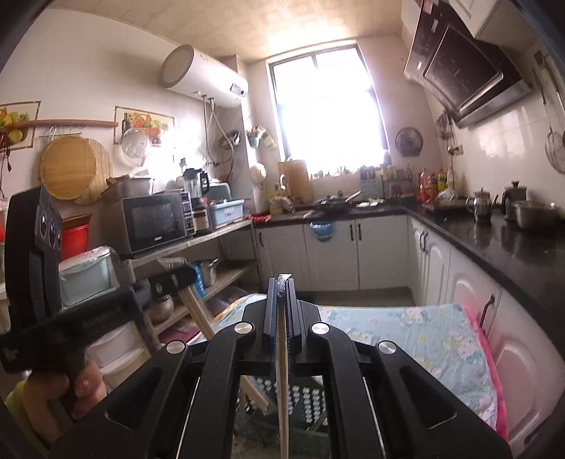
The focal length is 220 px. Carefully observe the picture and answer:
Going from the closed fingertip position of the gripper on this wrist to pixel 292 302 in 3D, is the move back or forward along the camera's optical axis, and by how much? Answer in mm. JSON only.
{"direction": "back", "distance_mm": 31}

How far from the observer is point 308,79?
2028 mm

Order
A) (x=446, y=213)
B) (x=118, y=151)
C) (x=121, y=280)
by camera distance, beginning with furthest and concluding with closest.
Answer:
(x=118, y=151) > (x=446, y=213) > (x=121, y=280)

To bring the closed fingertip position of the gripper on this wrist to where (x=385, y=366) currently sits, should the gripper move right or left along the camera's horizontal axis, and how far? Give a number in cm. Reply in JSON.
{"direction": "right", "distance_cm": 3.3}

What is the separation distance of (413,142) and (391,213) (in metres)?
0.875

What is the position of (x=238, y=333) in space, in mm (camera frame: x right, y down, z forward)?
(-16, 38, 74)

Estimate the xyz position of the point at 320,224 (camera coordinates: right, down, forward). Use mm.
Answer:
(294, -59, 1565)

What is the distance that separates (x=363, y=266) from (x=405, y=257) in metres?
0.344

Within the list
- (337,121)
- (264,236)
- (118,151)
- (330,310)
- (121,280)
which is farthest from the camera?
(337,121)

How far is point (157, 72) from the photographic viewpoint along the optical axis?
1.219 meters

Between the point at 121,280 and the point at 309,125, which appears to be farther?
the point at 309,125

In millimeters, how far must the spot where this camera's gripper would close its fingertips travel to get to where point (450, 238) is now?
759

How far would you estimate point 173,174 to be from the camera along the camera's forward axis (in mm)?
1490

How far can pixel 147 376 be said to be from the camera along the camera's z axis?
4.8 cm

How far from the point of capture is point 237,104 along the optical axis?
188.7 cm

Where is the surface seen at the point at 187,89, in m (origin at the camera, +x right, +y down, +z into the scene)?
(-0.737, -1.136, 1.334)

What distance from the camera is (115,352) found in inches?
25.20

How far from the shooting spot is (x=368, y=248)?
1.540 m

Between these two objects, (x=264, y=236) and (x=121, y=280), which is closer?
(x=121, y=280)

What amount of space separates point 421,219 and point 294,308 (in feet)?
3.826

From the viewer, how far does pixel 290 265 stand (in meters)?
1.806

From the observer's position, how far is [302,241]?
171.8cm

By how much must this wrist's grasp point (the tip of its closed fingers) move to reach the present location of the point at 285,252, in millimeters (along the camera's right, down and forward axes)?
(37, 130, 1665)

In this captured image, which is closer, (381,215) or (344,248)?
(381,215)

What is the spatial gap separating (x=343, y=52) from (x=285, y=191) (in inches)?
73.30

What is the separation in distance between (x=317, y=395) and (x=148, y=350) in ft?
3.402

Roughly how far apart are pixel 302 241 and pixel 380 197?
877 millimetres
